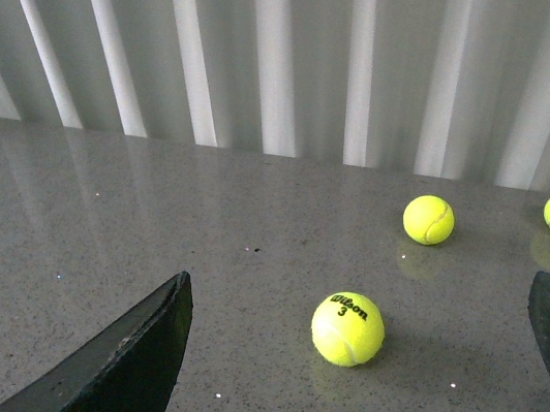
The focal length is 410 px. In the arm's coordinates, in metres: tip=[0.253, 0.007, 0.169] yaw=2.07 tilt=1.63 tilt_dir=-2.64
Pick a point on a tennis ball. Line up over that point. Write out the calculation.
Tennis ball: pixel (348, 329)
Spot straight below the gripper: below the picture
Offset right in the picture ≈ 0.023 m
Offset up in the picture ≈ 0.191 m
Picture right, in the arm's axes = (cos(yaw), sin(yaw)) = (cos(2.07), sin(2.07)) = (-0.479, 0.878)
Picture up, in the arm's axes = (-sin(yaw), cos(yaw)) = (-0.878, -0.479)
Move = offset right × picture right + offset up × picture up = 0.023 × (-0.479, 0.878) + 0.191 × (-0.878, -0.479) = (-0.179, -0.071) m
New position = tip + move = (0.253, 0.007) + (-0.179, -0.071) = (0.074, -0.064) m
Distance to move = √((-0.179)² + (-0.071)²) = 0.193 m
Lined up before moving (within 0.02 m)? 0.193 ≥ 0.02, so no
